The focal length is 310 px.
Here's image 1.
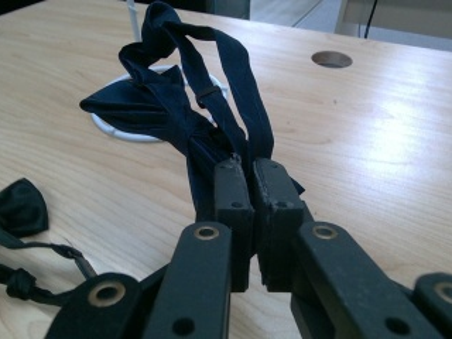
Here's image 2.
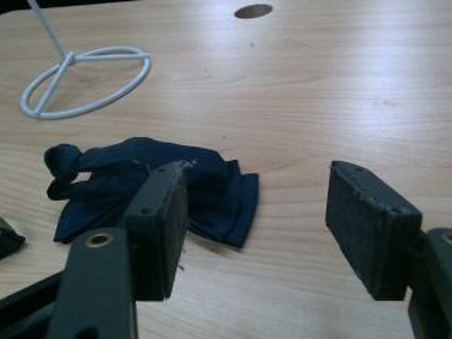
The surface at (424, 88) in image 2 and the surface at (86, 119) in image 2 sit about 27.3 centimeters from each other.
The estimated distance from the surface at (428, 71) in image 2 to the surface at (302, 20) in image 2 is 15.9 centimeters.
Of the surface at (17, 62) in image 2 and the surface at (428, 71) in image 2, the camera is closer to the surface at (428, 71) in image 2.
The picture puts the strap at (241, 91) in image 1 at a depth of 11.6 centimeters.
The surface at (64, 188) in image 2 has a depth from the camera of 18.5 centimeters.
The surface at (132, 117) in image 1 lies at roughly 14.1 centimeters from the camera.
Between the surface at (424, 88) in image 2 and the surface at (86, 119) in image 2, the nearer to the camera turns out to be the surface at (424, 88) in image 2.
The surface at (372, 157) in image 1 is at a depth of 25.1 centimeters.
